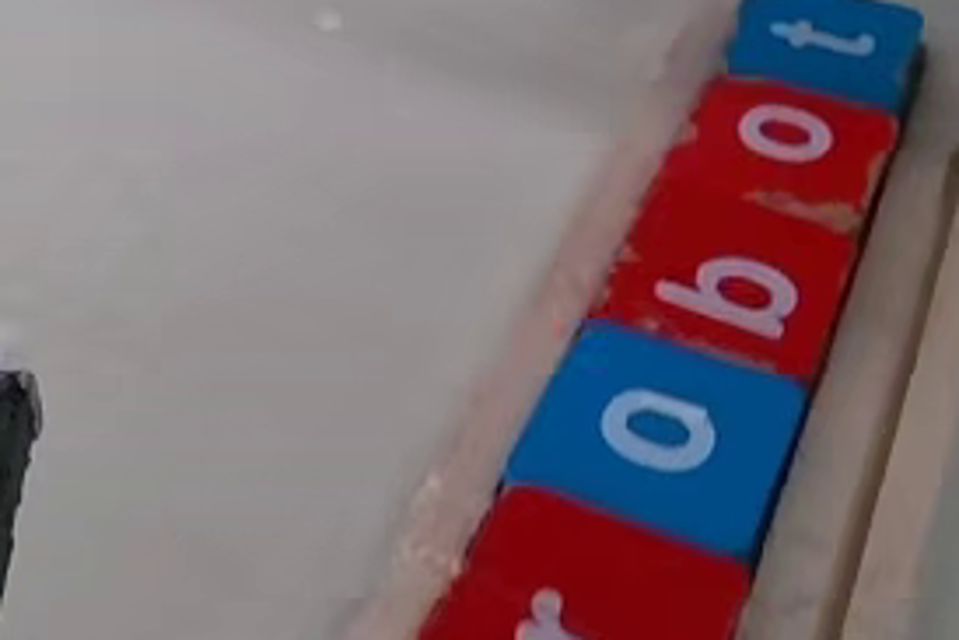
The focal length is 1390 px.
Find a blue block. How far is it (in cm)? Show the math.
Position in the image: (652, 431)
Edges: (543, 398), (783, 475)
Apparent size = √((783 − 543)² + (475 − 398)²) = 252 px
Actual size ≈ 3.1 cm
Depth = focal length × actual size ÷ apparent size = 1390 × 3.1 ÷ 252 = 17.1 cm
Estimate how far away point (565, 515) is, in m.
0.167
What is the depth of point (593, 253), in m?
0.213
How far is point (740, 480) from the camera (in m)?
0.170
